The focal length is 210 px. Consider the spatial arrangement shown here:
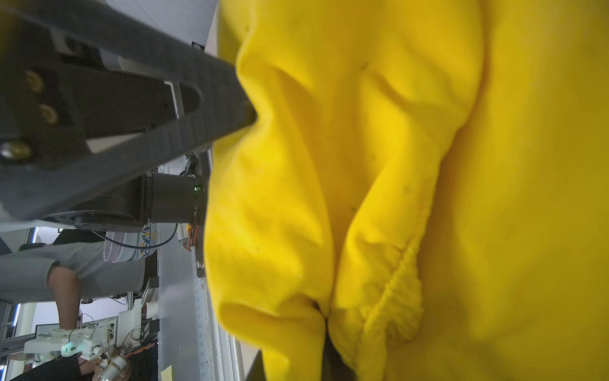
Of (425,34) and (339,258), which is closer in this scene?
(425,34)

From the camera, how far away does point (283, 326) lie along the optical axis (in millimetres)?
69

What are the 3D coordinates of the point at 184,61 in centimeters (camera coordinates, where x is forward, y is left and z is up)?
(6.1, 3.3, 3.6)

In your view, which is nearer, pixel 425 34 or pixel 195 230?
pixel 425 34

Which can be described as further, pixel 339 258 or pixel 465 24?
pixel 339 258

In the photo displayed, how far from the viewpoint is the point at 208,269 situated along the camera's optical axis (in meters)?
0.075

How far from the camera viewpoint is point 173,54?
0.199 feet

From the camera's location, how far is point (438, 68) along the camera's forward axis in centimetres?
5.0

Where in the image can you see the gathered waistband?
(392, 290)

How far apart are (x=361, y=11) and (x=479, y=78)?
32 mm

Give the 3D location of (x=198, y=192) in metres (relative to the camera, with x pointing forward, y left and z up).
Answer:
(0.302, 0.145, 0.006)

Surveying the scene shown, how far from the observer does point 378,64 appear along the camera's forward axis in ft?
0.172

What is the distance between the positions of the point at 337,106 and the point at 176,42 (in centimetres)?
4.9

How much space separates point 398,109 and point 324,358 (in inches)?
2.76

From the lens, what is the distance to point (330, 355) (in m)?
0.069

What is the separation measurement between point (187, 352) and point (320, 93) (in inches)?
16.89

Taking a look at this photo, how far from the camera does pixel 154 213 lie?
283 mm

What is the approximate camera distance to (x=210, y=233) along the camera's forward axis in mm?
72
